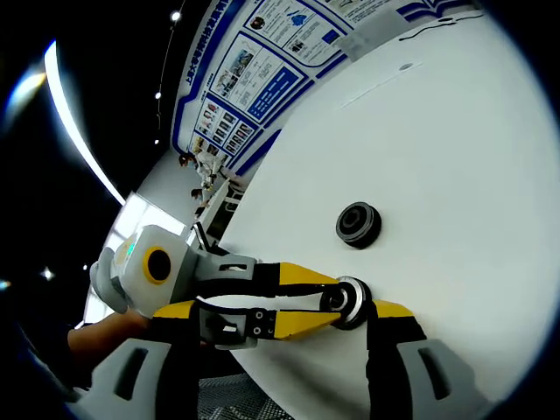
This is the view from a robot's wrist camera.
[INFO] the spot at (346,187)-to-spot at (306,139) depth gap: 253 mm
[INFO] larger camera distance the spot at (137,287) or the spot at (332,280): The spot at (332,280)
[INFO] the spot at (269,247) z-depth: 312 mm
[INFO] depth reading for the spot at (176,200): 3605 mm
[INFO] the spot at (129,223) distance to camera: 2945 mm
